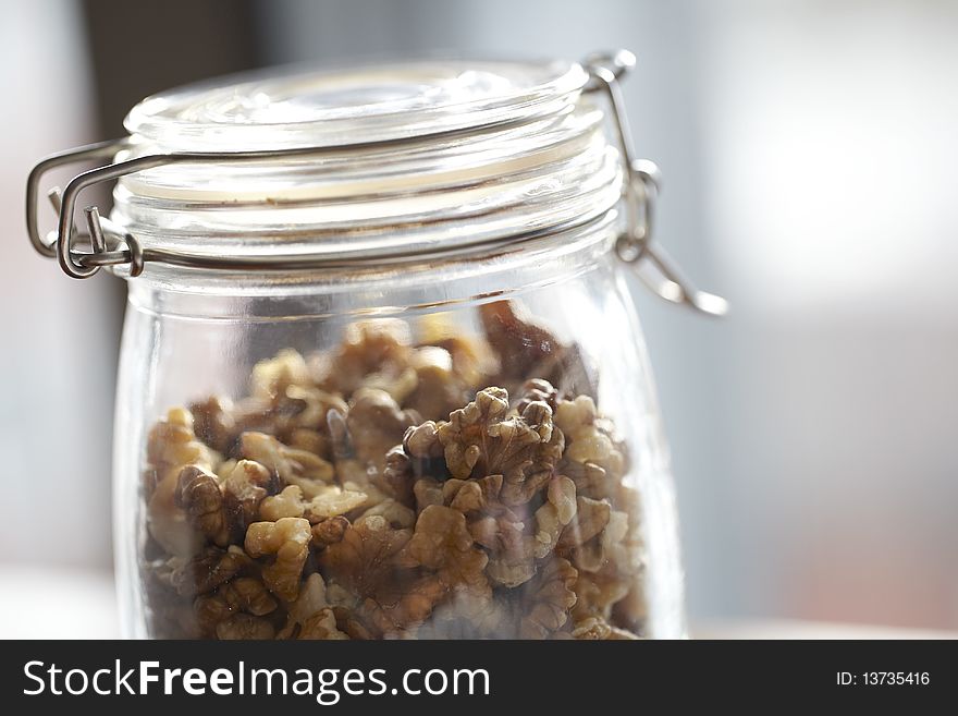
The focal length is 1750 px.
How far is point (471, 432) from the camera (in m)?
0.336
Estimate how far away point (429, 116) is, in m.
0.339
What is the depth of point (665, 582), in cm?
37.6
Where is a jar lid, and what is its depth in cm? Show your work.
Pixel: (364, 170)
Opposite edges: (26, 192), (652, 165)
Size in the image = sqrt((652 - 26)^2 + (192 - 165)^2) = 627 px
Physical size ≈ 12.3 cm
Distance = focal length * physical size / size in the image = 1750 * 12.3 / 627 = 34.3 cm
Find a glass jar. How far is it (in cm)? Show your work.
Pixel: (382, 359)
Opposite edges: (203, 86), (567, 636)
Size in the image = sqrt((567 - 203)^2 + (636 - 86)^2) = 660 px
Physical size ≈ 13.0 cm
Distance = focal length * physical size / size in the image = 1750 * 13.0 / 660 = 34.5 cm
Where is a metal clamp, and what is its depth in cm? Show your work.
Pixel: (135, 257)
Opposite edges: (26, 214), (658, 192)
Size in the image = sqrt((658 - 26)^2 + (214 - 192)^2) = 632 px
Physical size ≈ 13.1 cm
Distance = focal length * physical size / size in the image = 1750 * 13.1 / 632 = 36.3 cm
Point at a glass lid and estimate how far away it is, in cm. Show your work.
Pixel: (351, 105)
Opposite edges: (125, 124), (586, 79)
Size in the image = sqrt((586 - 125)^2 + (124 - 79)^2) = 463 px
Physical size ≈ 9.5 cm
Distance = focal length * physical size / size in the image = 1750 * 9.5 / 463 = 35.9 cm
